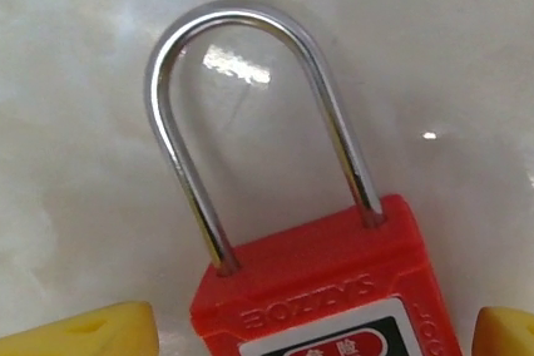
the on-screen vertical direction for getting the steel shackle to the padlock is down
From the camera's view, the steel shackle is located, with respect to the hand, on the left.
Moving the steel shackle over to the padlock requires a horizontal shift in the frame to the right.
